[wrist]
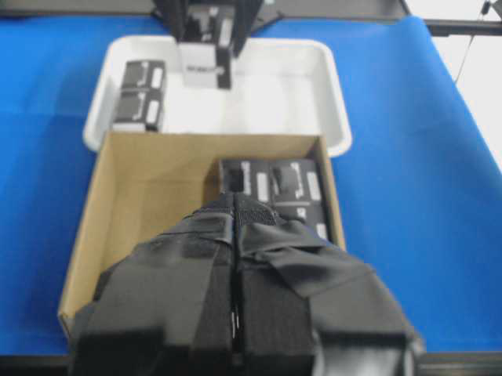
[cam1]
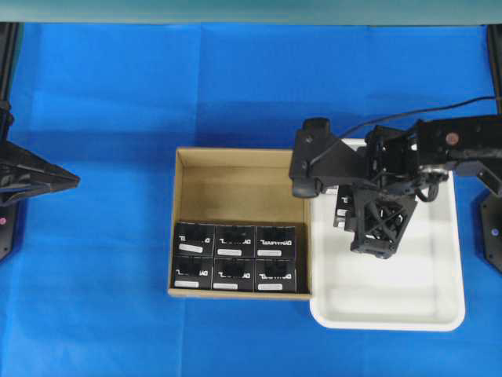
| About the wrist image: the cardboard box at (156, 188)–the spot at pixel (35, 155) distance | 143 mm |
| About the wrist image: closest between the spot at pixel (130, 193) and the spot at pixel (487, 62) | the spot at pixel (130, 193) |
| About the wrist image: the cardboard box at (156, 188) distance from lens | 534 mm |
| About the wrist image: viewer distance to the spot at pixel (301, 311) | 87 mm |
